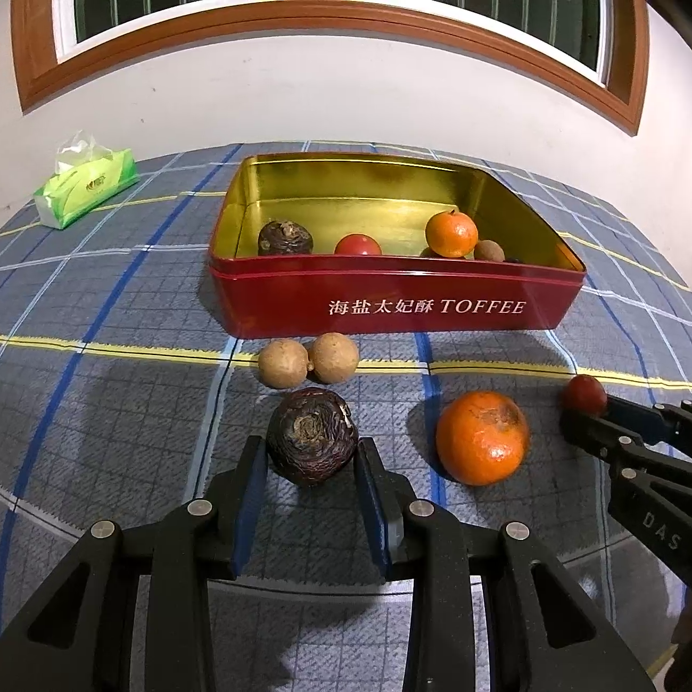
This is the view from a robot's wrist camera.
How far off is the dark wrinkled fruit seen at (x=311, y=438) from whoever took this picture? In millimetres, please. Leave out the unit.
112

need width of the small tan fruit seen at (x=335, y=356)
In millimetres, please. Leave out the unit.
23

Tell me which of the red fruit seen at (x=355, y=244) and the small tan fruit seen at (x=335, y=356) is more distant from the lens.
red fruit

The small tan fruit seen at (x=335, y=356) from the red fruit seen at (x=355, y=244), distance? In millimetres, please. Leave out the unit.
84

